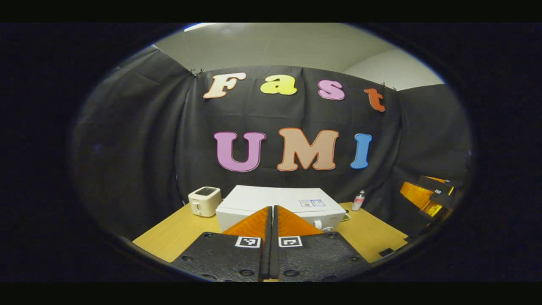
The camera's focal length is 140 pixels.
(1) Next, the distance between the point at (x=301, y=112) and the small bottle near (x=358, y=201). I need it in cm. Leave out the unit.
Solution: 62.0
(2) Please estimate how far the wooden table near (x=178, y=231) lies from the cream toaster near (x=205, y=201). I need it in cm. Leave out the unit.
Solution: 18.4
(3) Is the cream toaster near (x=205, y=201) farther from the camera than the small bottle near (x=358, y=201), or is it the other way around?
Solution: small bottle
(4) Which of the wooden table near (x=178, y=231) or the point at (x=336, y=149) is the shorter distance from the camera?
Solution: wooden table near (x=178, y=231)
(5) Less than 36 cm from the camera: is that where the point at (x=301, y=112) is? Write 1 for yes and 0 for no.
Solution: 0
(6) what is distance between the point at (x=336, y=149) and the point at (x=195, y=208)
I need it in cm. Leave out the unit.
Solution: 77.1
(7) From the camera's point of view, is the point at (x=195, y=208) more than 23 cm away? Write 1 for yes and 0 for no.
Solution: 1
(8) Estimate how far from the lens the point at (x=322, y=151) is. I need it in cm. Leave out the unit.
Solution: 68.6
